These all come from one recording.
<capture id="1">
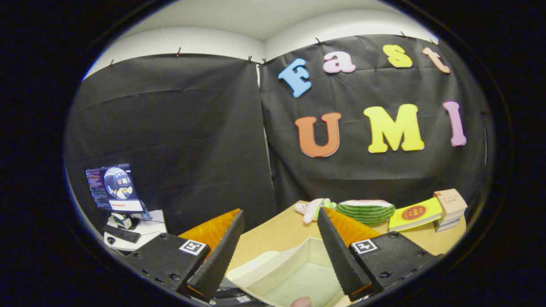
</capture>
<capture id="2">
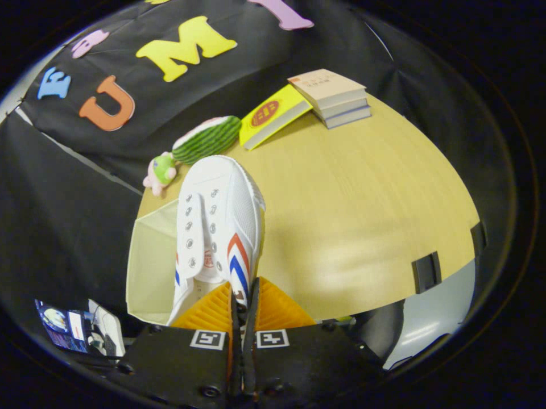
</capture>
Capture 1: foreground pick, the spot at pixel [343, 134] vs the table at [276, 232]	table at [276, 232]
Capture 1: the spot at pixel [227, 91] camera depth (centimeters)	91.6
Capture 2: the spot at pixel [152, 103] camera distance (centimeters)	53.6
